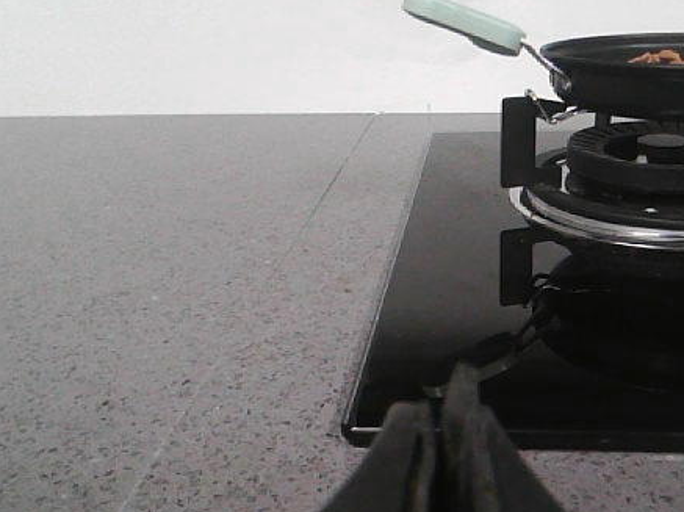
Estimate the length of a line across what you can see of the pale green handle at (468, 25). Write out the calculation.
True size ≈ 6.5 cm
Opposite edges: (402, 0), (523, 46)
Apparent size = √((523 − 402)² + (46 − 0)²) = 129 px
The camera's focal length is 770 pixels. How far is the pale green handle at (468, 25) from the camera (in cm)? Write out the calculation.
Depth = focal length × true size ÷ apparent size = 770 × 6.5 ÷ 129 = 38.8 cm
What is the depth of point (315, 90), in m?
0.716
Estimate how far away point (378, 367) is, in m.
0.294
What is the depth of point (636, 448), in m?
0.248
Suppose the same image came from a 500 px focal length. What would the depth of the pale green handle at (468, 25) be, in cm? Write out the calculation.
Depth = focal length × true size ÷ apparent size = 500 × 6.5 ÷ 129 = 25.2 cm
